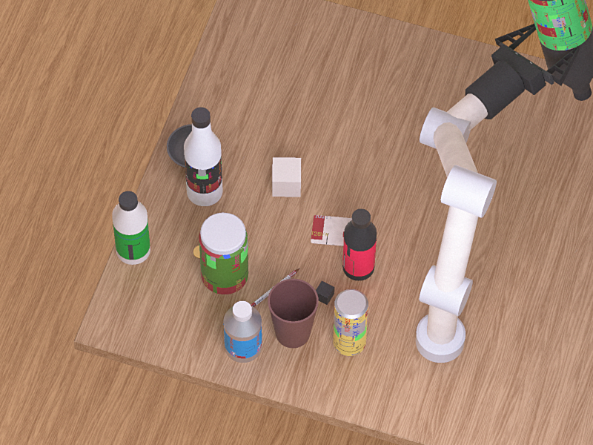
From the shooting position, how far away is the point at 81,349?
3972mm

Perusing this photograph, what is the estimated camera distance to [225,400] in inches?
188.25

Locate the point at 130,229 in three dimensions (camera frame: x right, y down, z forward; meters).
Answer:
(-0.265, 0.011, 3.931)

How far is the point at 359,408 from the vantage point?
3896mm

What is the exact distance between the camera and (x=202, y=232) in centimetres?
389.4

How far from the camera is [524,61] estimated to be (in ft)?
12.853

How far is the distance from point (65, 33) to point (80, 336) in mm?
1398

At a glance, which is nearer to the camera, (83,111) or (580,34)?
(580,34)

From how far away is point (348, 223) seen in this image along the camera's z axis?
3.932 meters

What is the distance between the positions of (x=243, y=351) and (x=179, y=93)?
1.740 ft

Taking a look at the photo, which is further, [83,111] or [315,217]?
[83,111]

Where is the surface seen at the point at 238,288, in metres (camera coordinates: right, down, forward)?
(-0.094, 0.106, 3.989)

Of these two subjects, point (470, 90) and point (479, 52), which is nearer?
point (470, 90)

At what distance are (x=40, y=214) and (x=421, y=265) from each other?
3.965 feet

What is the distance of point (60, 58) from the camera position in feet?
17.022

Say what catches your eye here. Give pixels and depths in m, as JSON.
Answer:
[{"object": "bottle", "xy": [203, 161], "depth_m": 3.965}]

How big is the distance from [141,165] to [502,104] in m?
1.324

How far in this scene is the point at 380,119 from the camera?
4175 mm
